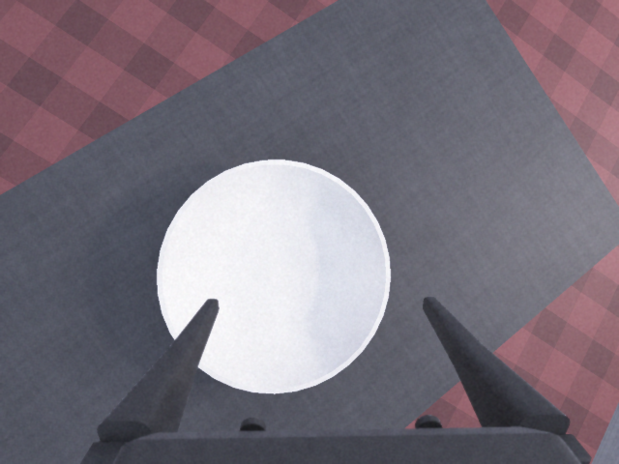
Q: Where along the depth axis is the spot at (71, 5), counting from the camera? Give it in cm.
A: 23.0
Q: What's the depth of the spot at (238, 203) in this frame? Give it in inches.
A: 8.8
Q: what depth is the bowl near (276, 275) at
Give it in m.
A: 0.236
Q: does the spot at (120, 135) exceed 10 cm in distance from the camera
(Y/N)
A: Y
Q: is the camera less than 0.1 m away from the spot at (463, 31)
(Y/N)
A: N
